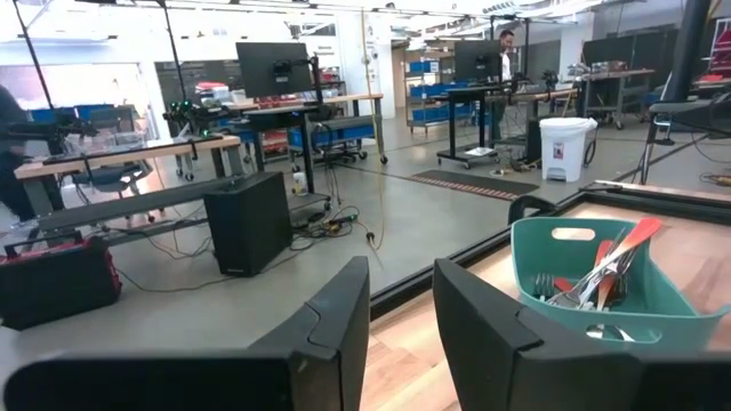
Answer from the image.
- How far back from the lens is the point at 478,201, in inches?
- I'd estimate 133.6 inches.
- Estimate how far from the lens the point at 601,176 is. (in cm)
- I'd estimate 356.9 centimeters.
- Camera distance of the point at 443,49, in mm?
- Looks like 5486 millimeters.
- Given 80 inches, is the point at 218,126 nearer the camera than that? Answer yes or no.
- no
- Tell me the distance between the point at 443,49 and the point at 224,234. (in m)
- About 4.543 meters.
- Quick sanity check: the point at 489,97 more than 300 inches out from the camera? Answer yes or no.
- no
